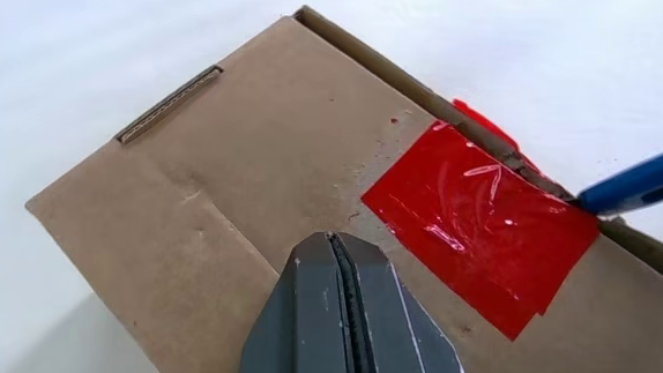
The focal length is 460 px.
Width-wise, the red tape @ (479, 224) comes in at 0.048 m.
